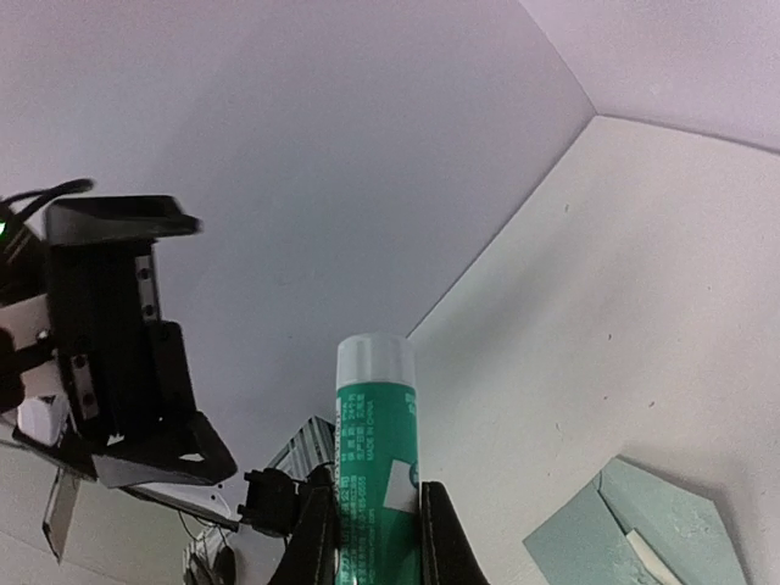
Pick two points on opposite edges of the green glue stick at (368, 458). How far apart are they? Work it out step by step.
Real size: about 1.9 cm
Edge pixels: (335, 459), (418, 458)
Size in the image = sqrt((418 - 335)^2 + (459 - 458)^2) = 83 px
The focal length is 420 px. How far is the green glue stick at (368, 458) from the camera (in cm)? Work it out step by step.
Depth = focal length * real size / size in the image = 420 * 1.9 / 83 = 9.6 cm
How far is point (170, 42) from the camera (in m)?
0.415
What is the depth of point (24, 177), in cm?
41.2
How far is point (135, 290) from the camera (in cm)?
19.2
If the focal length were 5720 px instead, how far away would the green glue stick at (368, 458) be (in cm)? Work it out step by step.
Depth = focal length * real size / size in the image = 5720 * 1.9 / 83 = 130.9 cm
